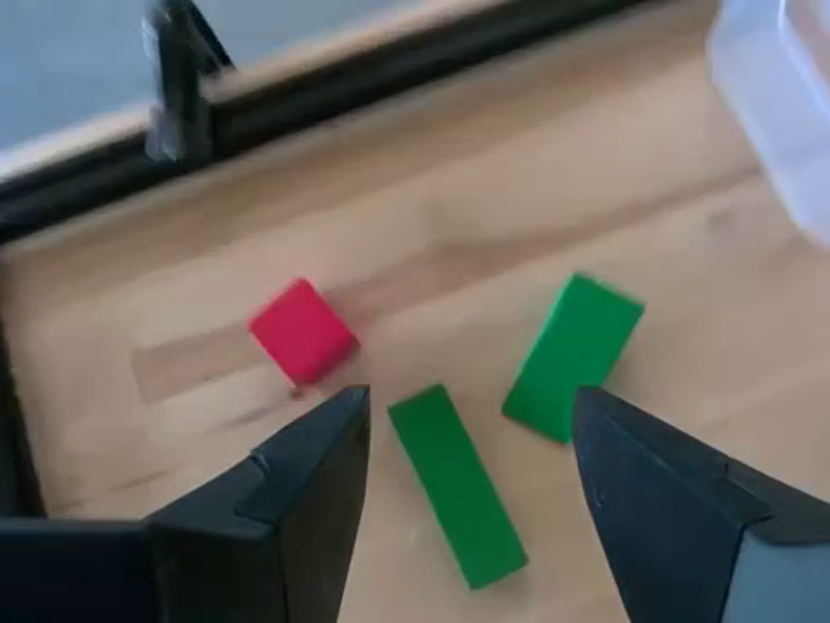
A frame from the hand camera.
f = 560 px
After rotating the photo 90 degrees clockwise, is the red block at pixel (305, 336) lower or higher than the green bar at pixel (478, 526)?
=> higher
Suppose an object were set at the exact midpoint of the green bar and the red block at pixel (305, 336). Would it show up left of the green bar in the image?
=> yes
